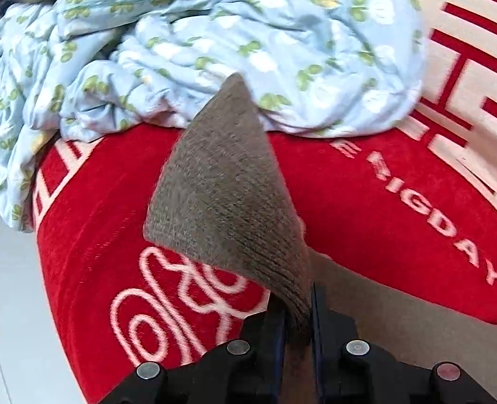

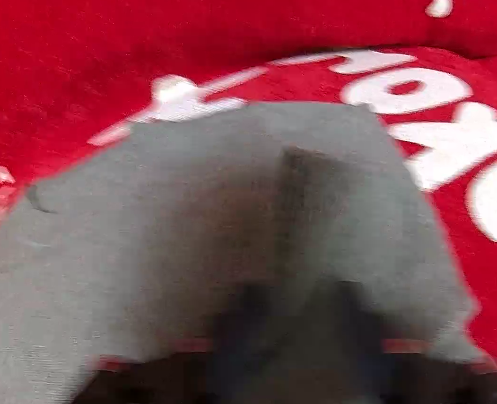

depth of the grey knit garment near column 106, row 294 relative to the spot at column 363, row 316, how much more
~38 millimeters
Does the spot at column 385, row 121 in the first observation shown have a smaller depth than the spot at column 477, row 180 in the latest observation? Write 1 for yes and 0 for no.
0
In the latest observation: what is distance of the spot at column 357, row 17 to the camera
~222 millimeters
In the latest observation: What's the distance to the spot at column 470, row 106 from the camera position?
~196 millimeters
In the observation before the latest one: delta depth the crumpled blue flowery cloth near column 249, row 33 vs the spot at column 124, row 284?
~77 millimeters
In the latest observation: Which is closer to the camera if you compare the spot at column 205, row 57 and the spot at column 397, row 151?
the spot at column 397, row 151
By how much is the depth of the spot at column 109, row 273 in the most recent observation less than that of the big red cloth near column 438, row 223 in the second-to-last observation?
78 millimeters
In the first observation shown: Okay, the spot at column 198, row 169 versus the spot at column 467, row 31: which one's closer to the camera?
the spot at column 198, row 169
